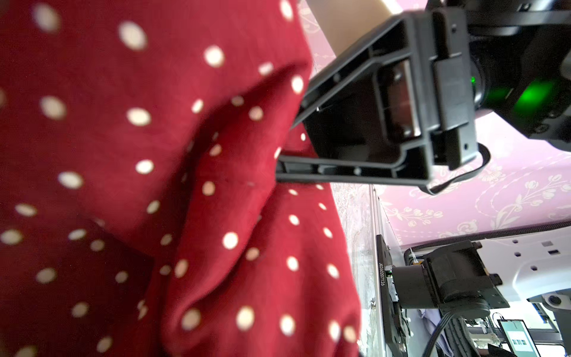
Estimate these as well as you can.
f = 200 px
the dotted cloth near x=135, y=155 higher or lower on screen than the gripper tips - higher
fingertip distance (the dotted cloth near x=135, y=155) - 81 millimeters
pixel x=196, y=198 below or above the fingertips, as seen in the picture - above
